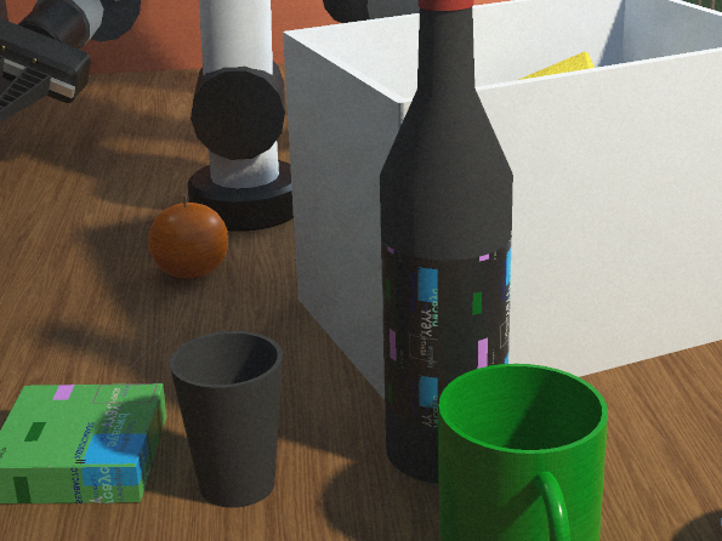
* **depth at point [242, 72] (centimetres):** 100.9
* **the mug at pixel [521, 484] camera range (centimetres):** 59.7
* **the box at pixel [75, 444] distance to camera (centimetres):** 70.9
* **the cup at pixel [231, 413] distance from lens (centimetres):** 65.6
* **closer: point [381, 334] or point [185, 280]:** point [381, 334]
